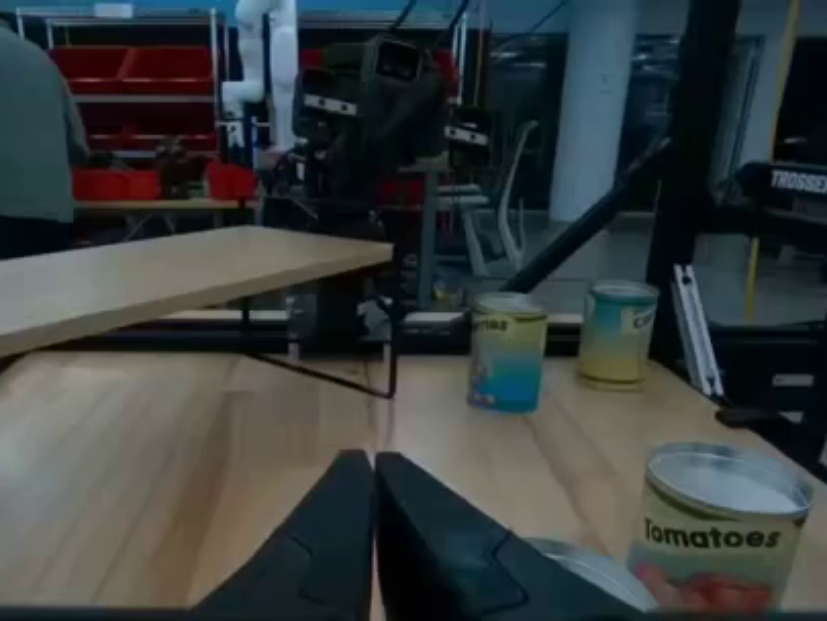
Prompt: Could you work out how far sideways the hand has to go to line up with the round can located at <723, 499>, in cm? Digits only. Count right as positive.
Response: +16.8

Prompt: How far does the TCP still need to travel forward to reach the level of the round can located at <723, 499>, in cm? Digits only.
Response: 16.0

